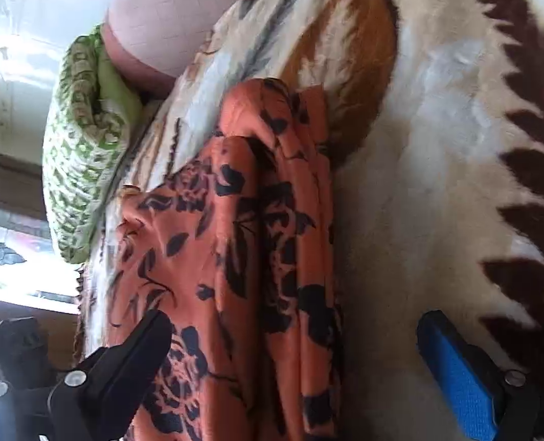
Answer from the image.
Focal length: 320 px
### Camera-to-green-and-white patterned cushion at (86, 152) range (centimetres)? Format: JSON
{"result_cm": 49.7}

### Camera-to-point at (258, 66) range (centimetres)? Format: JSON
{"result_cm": 25.2}

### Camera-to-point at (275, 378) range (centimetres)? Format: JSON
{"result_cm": 11.0}

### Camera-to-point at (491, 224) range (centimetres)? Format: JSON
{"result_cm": 9.1}

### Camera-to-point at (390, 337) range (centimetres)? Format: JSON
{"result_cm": 11.5}

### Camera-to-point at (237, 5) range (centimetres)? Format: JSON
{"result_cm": 34.4}

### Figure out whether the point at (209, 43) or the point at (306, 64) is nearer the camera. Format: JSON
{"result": "point at (306, 64)"}

